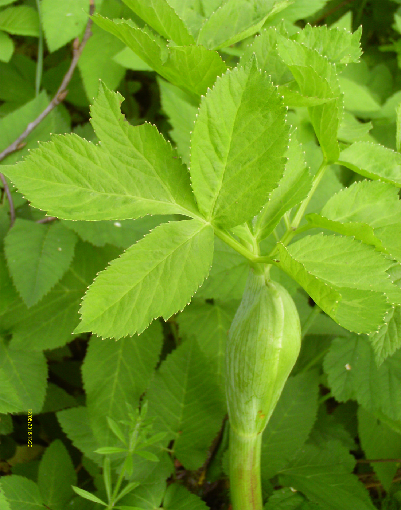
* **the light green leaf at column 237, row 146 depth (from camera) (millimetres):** 257
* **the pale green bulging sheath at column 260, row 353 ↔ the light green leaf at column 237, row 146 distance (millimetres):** 95
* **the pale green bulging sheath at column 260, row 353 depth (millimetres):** 276
